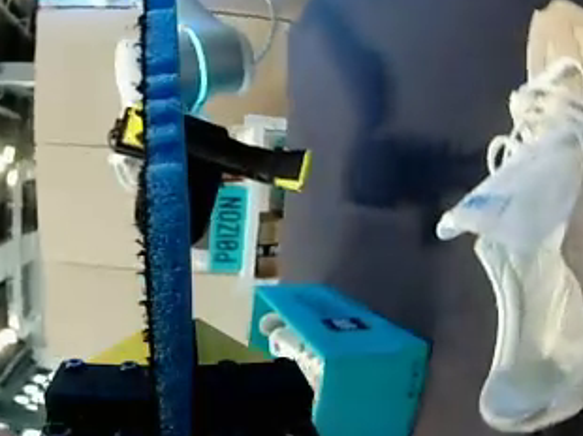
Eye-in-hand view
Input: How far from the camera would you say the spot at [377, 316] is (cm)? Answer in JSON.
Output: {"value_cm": 55.2}
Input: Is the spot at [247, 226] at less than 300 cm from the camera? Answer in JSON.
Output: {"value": true}
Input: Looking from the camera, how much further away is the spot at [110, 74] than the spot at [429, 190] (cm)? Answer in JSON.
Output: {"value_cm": 146.2}
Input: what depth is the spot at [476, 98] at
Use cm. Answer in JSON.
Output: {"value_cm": 37.6}
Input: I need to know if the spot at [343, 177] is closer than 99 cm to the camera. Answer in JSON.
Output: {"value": true}
